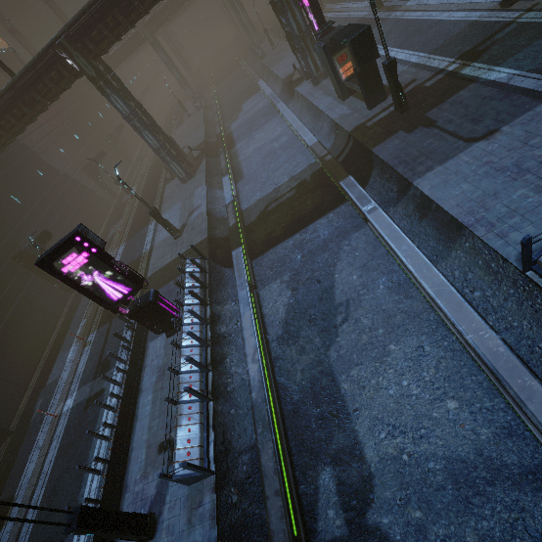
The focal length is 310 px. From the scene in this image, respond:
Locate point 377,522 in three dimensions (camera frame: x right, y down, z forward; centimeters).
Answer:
(253, 600, 728)

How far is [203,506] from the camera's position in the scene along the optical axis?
8670 millimetres

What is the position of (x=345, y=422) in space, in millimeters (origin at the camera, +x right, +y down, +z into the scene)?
(2204, 4461, 9095)

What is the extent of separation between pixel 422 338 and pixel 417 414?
7.28 feet

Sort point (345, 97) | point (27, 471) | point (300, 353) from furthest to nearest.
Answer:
point (345, 97) > point (27, 471) > point (300, 353)

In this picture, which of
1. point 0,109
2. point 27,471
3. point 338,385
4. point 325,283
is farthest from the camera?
point 0,109

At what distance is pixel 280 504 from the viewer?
798 centimetres

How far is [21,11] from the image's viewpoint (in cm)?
6896

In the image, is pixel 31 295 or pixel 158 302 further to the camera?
pixel 31 295

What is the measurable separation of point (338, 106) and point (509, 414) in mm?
19257

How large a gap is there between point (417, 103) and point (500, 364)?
1346 cm

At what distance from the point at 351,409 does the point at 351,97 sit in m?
18.9

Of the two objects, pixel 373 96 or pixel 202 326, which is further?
pixel 373 96

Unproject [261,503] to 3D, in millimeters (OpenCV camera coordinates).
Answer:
(-263, 6657, 8779)

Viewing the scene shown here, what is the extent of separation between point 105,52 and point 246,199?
1443 cm

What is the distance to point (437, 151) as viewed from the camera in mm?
12622

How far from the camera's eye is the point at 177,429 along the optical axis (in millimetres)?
9977

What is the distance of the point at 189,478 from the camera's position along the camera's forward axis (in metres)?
8.98

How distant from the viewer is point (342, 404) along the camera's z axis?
9.46m

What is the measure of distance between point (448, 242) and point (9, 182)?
33765mm

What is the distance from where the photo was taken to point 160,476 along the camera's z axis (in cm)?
855

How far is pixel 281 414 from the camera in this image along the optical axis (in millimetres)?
10259

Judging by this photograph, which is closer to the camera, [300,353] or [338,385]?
[338,385]
